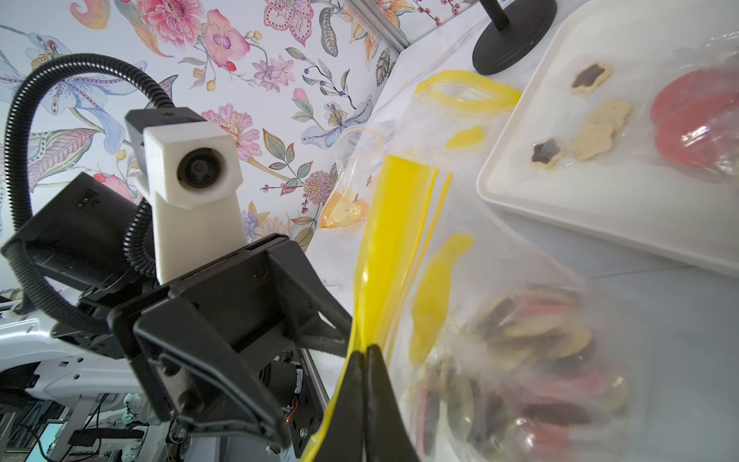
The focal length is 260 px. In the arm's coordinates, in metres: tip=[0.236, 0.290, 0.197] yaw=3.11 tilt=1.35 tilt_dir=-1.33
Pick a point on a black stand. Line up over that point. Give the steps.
Black stand: pixel (519, 26)
Where the gripper would land: (555, 423)
Error right in the image ≈ 0.151 m (as if seen from straight overhead; perspective puts the point's pixel left of the landing spot)
Error up in the image ≈ 0.392 m
Image right, in the arm's axes = (cos(yaw), sin(yaw)) = (cos(3.11), sin(3.11)) = (-1.000, 0.032)
Image up, in the arm's axes = (-sin(yaw), cos(yaw)) = (-0.032, -1.000)
Move = error right × image right + error up × image up = 0.151 × (-1.000, 0.032) + 0.392 × (-0.032, -1.000) = (-0.164, -0.387) m
New position = tip + move = (0.236, 0.290) + (-0.164, -0.387) = (0.072, -0.097) m
Distance to move = √((-0.164)² + (-0.387)²) = 0.420 m
Lined up before moving (within 0.02 m)? 0.420 ≥ 0.02, so no
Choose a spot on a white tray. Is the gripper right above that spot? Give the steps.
White tray: pixel (637, 204)
Where the gripper would land: (555, 423)
Error right in the image ≈ 0.109 m
Error up in the image ≈ 0.111 m
Image right, in the arm's axes = (cos(yaw), sin(yaw)) = (cos(3.11), sin(3.11)) = (-1.000, 0.032)
Image up, in the arm's axes = (-sin(yaw), cos(yaw)) = (-0.032, -1.000)
Move = error right × image right + error up × image up = 0.109 × (-1.000, 0.032) + 0.111 × (-0.032, -1.000) = (-0.113, -0.108) m
New position = tip + move = (0.236, 0.290) + (-0.113, -0.108) = (0.123, 0.182) m
Distance to move = √((-0.113)² + (-0.108)²) = 0.156 m
Lined up (within 0.02 m)? 0.156 ≥ 0.02, so no
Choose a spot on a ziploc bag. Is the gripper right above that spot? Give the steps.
Ziploc bag: pixel (452, 121)
Where the gripper would land: (555, 423)
Error right in the image ≈ 0.021 m (as if seen from straight overhead; perspective puts the point's pixel left of the landing spot)
Error up in the image ≈ 0.362 m
Image right, in the arm's axes = (cos(yaw), sin(yaw)) = (cos(3.11), sin(3.11)) = (-1.000, 0.032)
Image up, in the arm's axes = (-sin(yaw), cos(yaw)) = (-0.032, -1.000)
Move = error right × image right + error up × image up = 0.021 × (-1.000, 0.032) + 0.362 × (-0.032, -1.000) = (-0.033, -0.361) m
New position = tip + move = (0.236, 0.290) + (-0.033, -0.361) = (0.203, -0.071) m
Distance to move = √((-0.033)² + (-0.361)²) = 0.363 m
Lined up (within 0.02 m)? 0.363 ≥ 0.02, so no
